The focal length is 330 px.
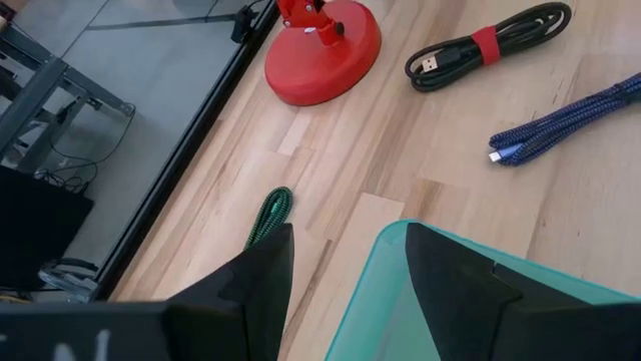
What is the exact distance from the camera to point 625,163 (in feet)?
0.716

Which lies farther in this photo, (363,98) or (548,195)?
(363,98)

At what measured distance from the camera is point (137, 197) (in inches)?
76.36

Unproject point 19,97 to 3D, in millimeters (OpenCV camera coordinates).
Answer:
(-1875, -532, 1983)

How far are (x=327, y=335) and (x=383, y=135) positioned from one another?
18.4 cm

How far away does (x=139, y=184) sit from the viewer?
78.52 inches

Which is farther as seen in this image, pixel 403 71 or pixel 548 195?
pixel 403 71

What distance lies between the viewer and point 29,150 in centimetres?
232.1

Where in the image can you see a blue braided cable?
(561, 119)

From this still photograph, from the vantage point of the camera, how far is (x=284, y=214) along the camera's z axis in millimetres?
319

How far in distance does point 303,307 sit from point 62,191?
2.372 m

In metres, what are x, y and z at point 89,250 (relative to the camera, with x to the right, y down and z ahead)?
(-1.393, 0.394, 1.914)

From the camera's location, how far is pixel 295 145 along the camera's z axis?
0.358m

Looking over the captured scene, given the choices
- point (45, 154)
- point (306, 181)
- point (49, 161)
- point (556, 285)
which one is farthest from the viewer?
point (49, 161)

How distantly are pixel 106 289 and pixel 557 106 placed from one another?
1.603ft

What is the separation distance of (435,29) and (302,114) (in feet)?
0.559

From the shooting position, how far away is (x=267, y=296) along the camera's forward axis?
7.3cm

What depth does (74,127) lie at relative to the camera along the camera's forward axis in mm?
2747

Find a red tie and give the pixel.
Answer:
(488, 46)
